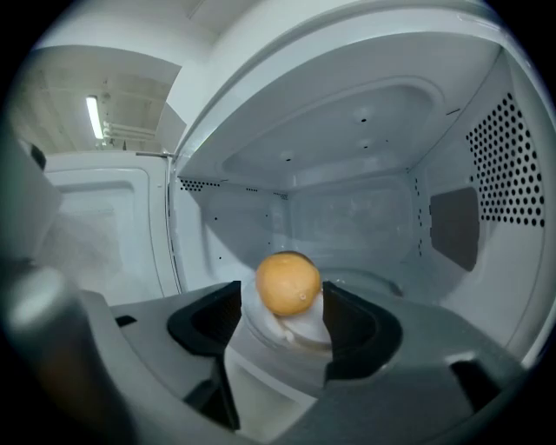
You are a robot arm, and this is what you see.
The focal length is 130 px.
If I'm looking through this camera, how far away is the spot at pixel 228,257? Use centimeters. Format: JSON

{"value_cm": 21.2}

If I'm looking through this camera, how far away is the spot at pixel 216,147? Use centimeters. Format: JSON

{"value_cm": 10.3}

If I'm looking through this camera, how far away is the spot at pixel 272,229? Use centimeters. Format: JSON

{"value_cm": 31.2}

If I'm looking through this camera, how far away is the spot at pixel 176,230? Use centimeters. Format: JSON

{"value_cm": 13.9}

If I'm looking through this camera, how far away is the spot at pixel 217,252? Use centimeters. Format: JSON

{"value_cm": 19.4}

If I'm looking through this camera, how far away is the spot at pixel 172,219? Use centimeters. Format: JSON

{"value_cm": 13.7}

